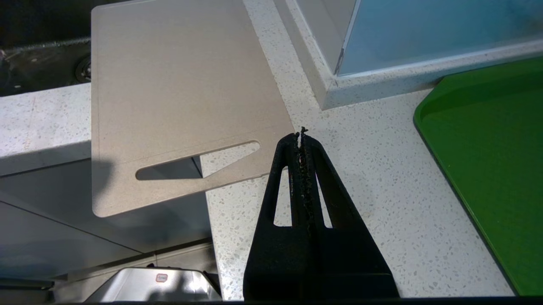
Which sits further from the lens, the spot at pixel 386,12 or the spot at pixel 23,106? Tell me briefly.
The spot at pixel 23,106, I'd say.
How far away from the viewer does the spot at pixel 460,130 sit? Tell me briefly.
The spot at pixel 460,130 sits about 14.2 inches away.
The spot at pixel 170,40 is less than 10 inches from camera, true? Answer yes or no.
no
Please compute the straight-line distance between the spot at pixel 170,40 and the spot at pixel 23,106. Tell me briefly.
Estimated: 8.7 inches.
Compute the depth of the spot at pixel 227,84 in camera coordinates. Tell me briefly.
15.1 inches or so.
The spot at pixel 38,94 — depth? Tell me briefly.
Roughly 14.8 inches from the viewpoint.
